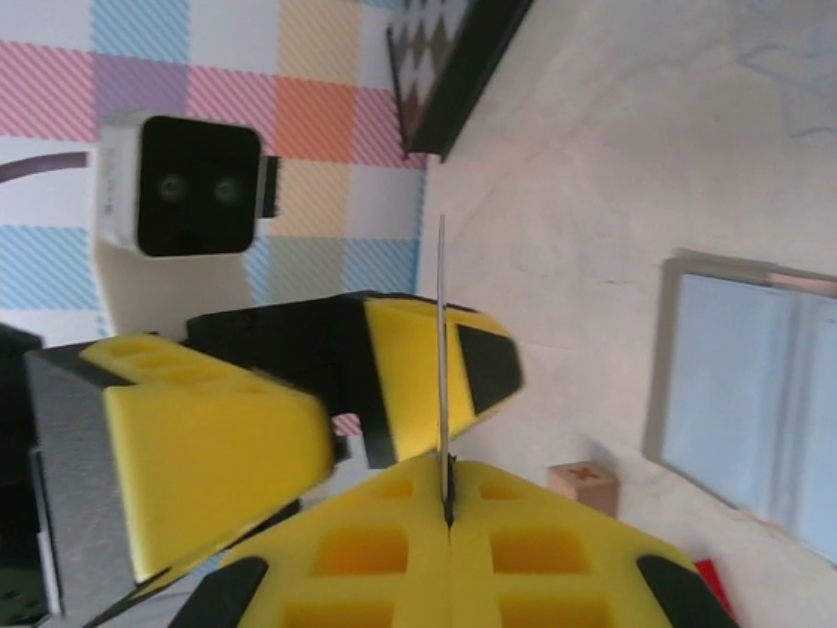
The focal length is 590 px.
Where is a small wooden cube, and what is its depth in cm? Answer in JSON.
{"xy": [586, 481], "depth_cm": 33.2}
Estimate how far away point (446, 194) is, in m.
0.597
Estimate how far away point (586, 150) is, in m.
0.371
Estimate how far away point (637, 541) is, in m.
0.065
